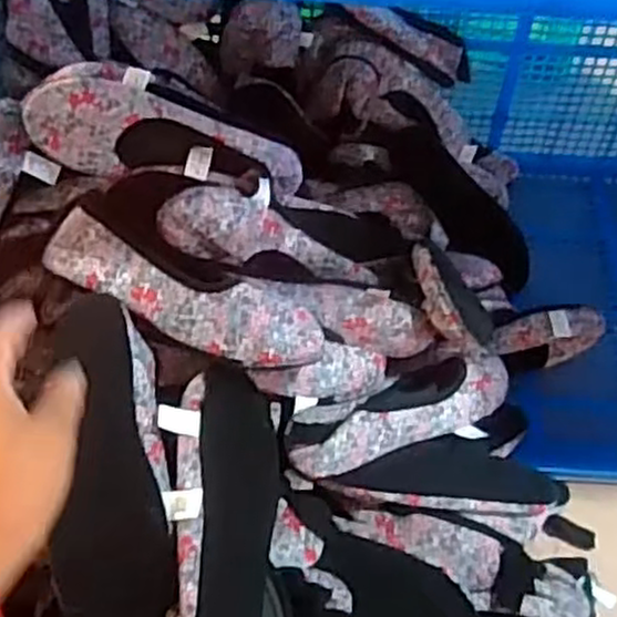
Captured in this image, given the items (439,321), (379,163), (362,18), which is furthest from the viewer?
(379,163)

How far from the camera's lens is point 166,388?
726mm

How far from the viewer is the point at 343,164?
3.615ft

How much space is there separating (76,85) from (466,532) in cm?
53.8

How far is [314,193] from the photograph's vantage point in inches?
43.90

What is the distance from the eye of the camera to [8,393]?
45.7cm

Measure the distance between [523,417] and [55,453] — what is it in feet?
2.043

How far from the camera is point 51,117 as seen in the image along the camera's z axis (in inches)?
28.35

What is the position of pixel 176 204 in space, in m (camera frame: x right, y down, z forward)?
(-0.118, -0.094, 0.734)

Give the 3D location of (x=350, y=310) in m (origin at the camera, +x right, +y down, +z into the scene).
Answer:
(0.039, 0.002, 0.750)

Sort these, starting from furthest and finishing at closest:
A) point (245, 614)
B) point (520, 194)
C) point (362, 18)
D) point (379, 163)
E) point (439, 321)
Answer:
point (520, 194)
point (379, 163)
point (362, 18)
point (439, 321)
point (245, 614)

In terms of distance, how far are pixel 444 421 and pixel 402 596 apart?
16.6 cm

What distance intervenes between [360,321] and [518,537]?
0.255 meters

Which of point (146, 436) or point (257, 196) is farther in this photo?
point (257, 196)

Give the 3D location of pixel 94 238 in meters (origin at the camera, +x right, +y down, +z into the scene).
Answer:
(-0.185, -0.061, 0.714)

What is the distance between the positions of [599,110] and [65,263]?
84.9 cm

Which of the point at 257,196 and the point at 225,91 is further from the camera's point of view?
the point at 225,91

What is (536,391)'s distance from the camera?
3.331ft

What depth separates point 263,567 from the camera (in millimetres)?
647

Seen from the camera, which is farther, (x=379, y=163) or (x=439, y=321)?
(x=379, y=163)

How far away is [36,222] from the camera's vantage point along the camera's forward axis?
31.55 inches

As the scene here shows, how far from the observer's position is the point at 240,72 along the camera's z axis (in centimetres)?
100.3
